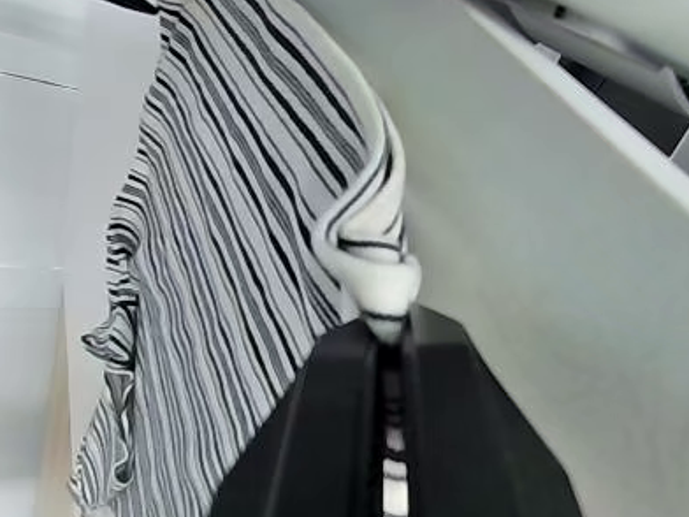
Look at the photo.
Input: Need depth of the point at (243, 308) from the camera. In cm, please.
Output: About 16.1cm.
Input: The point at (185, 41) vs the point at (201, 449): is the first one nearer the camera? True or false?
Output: false
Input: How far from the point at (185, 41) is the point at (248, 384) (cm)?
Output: roughly 14.5cm
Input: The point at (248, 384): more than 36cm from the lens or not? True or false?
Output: false
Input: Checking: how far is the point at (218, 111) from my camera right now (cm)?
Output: The depth is 18.7cm.
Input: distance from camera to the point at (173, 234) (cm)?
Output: Estimated at 22.5cm.
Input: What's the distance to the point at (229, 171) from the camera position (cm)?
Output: About 17.6cm.
